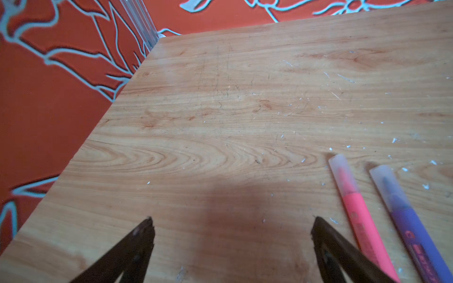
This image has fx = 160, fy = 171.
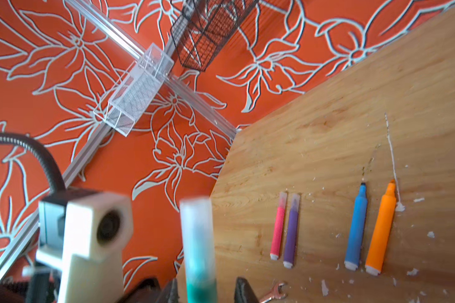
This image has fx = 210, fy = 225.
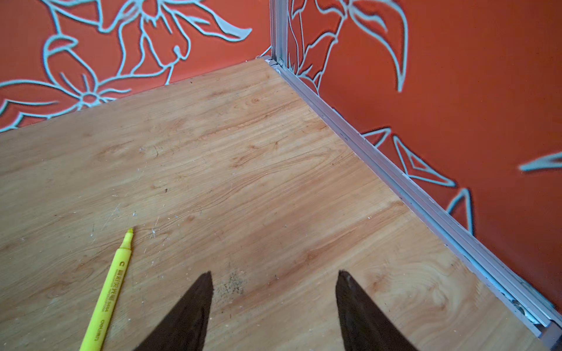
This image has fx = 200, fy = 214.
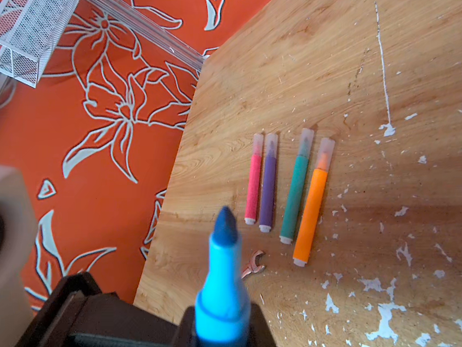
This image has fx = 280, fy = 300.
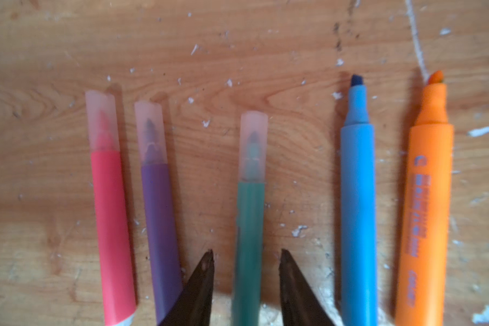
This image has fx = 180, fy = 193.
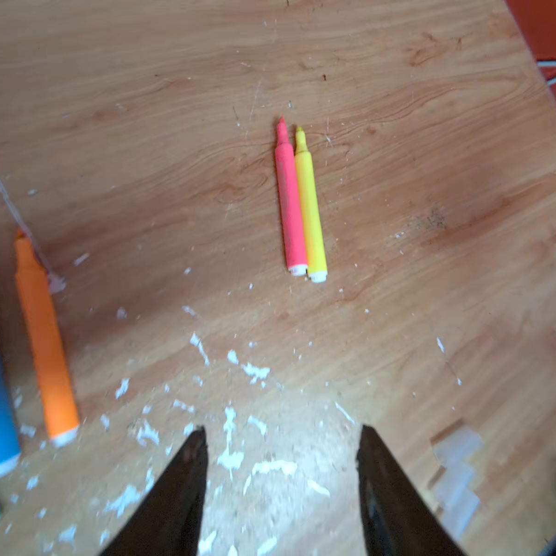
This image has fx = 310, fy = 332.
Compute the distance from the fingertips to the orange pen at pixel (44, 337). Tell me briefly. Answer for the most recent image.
16.7 cm, roughly.
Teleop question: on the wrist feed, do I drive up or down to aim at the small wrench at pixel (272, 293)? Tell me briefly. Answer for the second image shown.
Down, in its own frame.
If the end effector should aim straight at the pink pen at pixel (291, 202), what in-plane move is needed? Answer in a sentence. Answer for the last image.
That's 1.4 cm right and 2.1 cm up.
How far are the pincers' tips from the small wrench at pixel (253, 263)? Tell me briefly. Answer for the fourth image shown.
Estimated at 27.1 cm.
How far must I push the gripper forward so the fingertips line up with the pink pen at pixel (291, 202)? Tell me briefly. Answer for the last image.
17.8 cm forward.
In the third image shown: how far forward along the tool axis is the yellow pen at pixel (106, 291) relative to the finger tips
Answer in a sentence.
I'd say 6.8 cm.
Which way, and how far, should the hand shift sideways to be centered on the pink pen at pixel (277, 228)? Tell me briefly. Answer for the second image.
14.1 cm right, more or less.
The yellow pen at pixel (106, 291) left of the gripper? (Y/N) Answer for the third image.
Y
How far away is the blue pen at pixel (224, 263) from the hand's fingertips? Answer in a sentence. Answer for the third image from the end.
Distance is 4.0 cm.
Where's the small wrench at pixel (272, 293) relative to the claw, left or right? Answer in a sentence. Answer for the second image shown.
The answer is right.
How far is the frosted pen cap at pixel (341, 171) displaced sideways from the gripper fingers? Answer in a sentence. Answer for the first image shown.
It comes to 10.8 cm right.
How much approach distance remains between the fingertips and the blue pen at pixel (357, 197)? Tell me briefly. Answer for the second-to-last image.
1.0 cm more.
